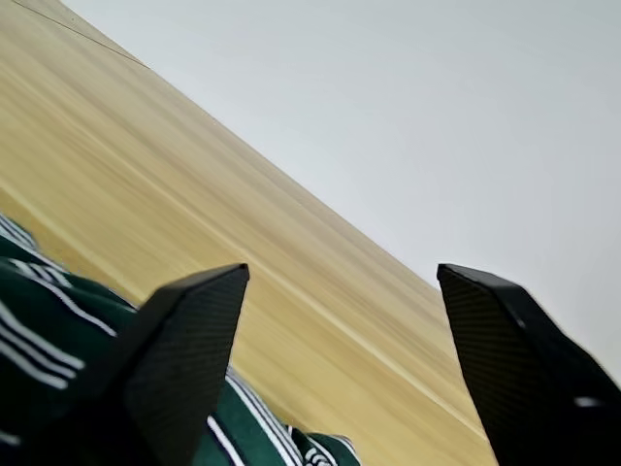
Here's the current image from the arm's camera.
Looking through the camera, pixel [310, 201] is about 553 mm away.
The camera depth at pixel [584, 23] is 432 mm.
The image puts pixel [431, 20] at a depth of 467 mm.
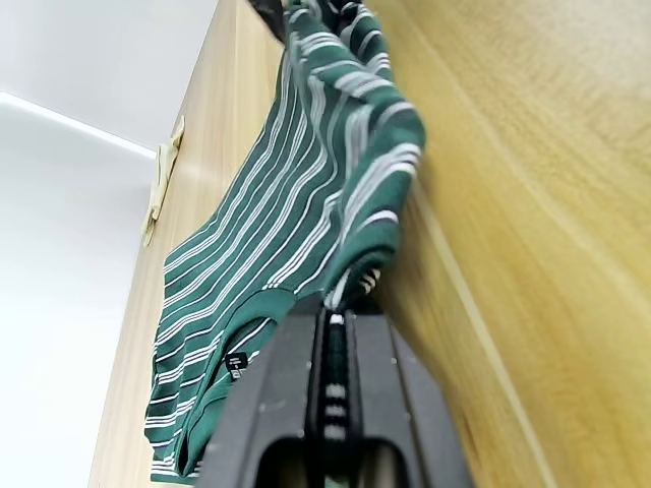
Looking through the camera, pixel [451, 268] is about 97 mm away.
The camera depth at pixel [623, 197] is 71 mm.
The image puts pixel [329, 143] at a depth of 141 mm.
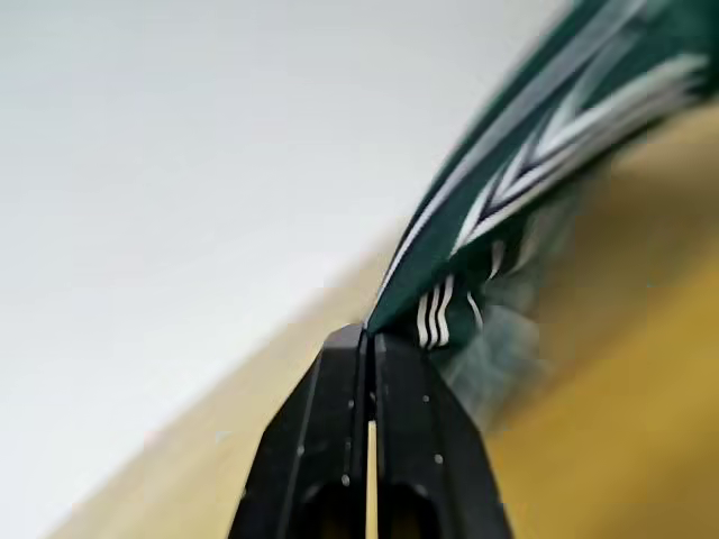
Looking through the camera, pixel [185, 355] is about 523 mm away.
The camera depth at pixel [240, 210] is 516 mm.
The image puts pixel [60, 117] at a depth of 433 mm.
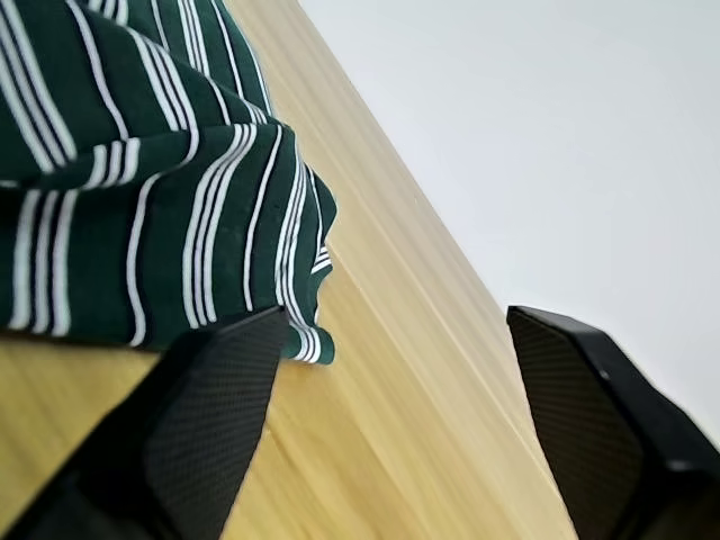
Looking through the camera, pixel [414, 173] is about 599 mm away.
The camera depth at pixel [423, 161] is 589 mm.
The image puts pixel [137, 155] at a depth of 104 mm.
